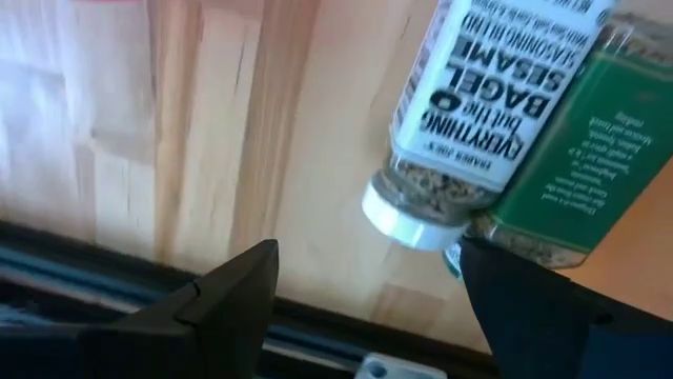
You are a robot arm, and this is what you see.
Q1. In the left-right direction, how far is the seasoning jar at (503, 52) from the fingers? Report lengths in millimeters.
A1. right 37 mm

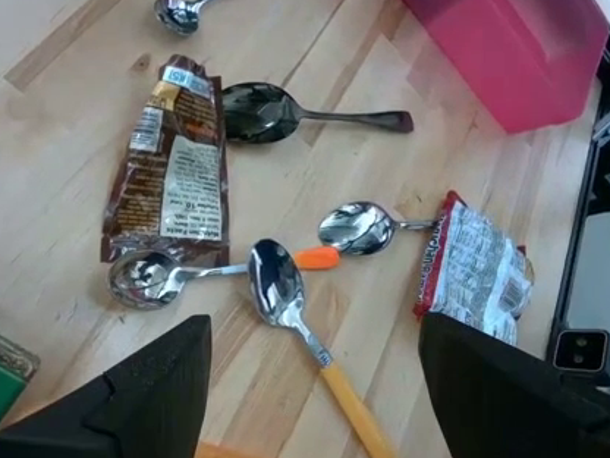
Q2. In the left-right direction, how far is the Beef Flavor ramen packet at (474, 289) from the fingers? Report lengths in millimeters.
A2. right 150 mm

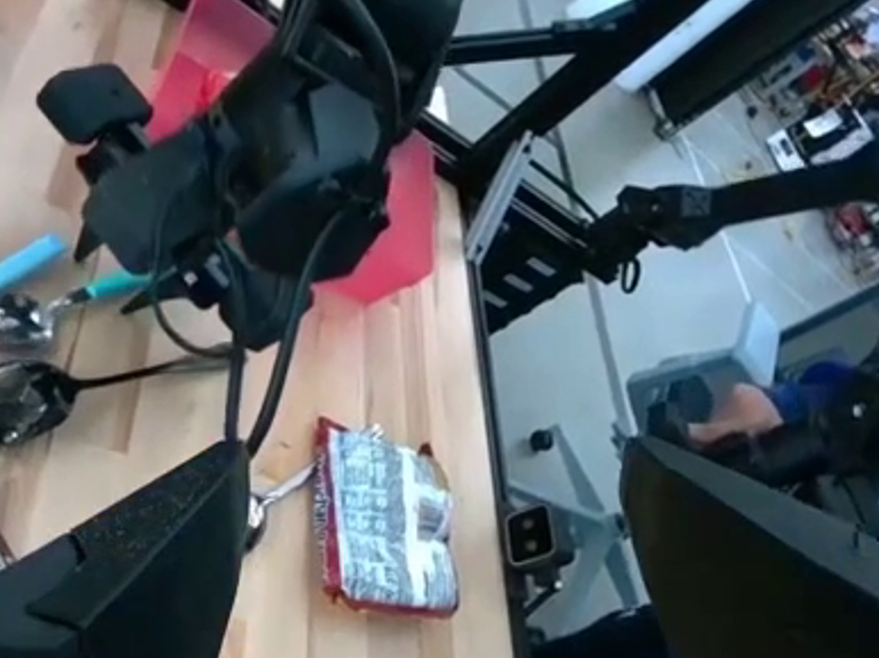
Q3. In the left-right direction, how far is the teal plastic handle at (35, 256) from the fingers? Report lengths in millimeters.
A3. left 213 mm

